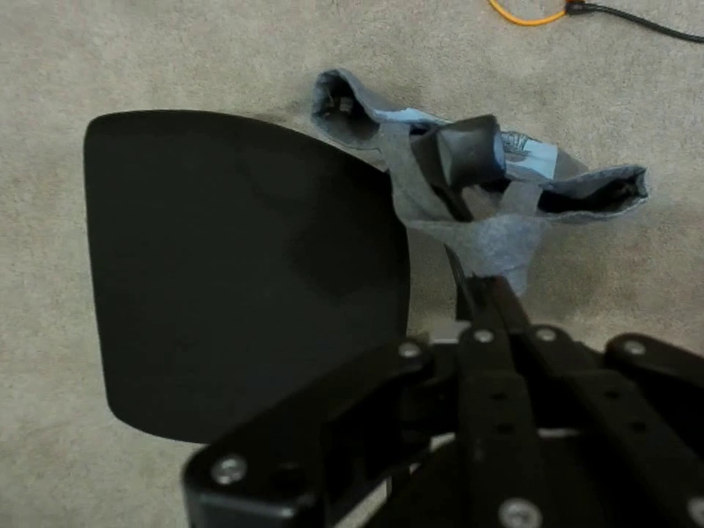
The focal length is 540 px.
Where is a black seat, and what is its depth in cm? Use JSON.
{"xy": [241, 270], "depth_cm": 68.8}
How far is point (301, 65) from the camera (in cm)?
107.6
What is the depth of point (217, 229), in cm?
68.1
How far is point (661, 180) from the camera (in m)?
1.019
